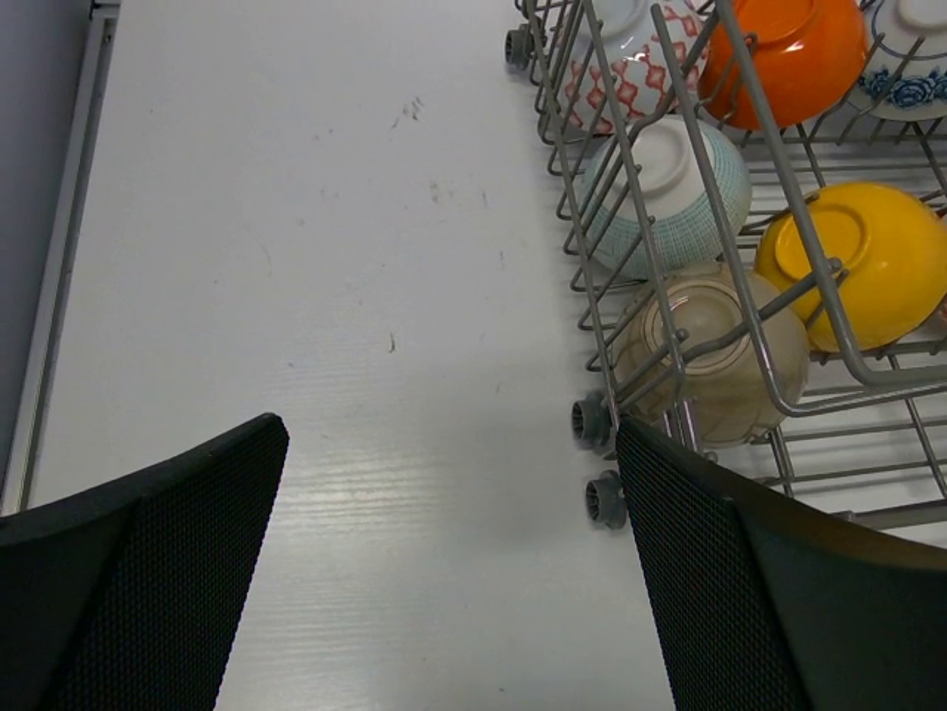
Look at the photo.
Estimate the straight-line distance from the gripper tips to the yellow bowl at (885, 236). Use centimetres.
32 cm
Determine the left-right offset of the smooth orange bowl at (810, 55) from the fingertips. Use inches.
9 in to the right
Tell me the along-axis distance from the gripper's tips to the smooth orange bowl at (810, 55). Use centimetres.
33 cm
